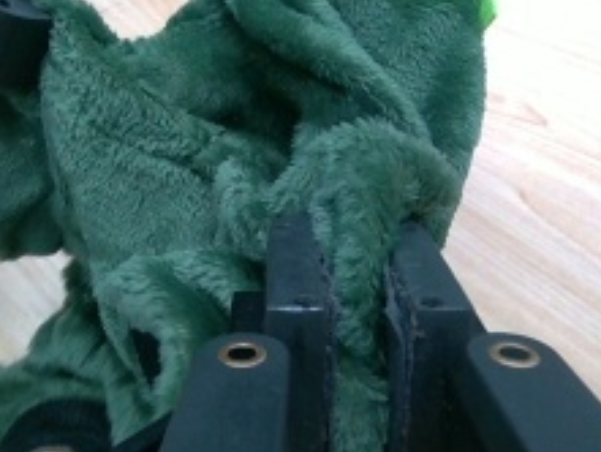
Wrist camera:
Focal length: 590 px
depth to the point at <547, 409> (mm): 62
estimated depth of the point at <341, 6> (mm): 118
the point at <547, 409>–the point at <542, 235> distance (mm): 197
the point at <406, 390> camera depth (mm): 79
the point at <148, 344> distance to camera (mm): 97
